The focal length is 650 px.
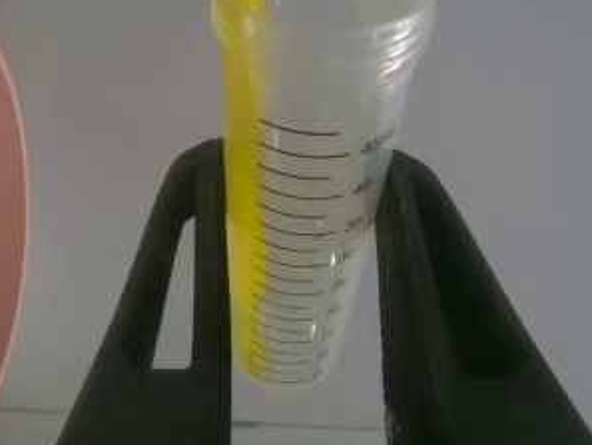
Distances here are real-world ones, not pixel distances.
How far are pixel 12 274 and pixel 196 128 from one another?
10.3 centimetres

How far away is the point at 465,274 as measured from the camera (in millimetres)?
95

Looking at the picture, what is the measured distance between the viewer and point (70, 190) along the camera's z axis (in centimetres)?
30.8

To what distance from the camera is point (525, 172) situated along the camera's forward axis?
321 millimetres

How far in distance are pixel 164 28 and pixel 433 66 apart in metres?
0.120

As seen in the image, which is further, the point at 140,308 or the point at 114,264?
the point at 114,264

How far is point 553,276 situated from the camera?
0.355 meters

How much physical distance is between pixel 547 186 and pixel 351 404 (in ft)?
0.553

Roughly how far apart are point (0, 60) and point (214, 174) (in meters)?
0.142

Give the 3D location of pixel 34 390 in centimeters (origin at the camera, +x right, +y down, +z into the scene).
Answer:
(-15.4, 9.8, 37.3)

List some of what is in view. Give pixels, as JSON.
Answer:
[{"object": "tube", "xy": [321, 172]}]

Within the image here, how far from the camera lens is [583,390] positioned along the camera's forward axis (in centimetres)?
39.9

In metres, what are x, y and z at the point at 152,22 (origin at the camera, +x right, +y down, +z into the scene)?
(-0.062, -0.085, 0.270)

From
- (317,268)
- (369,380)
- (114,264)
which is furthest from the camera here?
(369,380)

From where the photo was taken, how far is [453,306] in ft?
0.301

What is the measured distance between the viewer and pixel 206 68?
11.11 inches

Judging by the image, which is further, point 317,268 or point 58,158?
point 58,158

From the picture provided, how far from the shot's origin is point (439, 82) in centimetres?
29.4
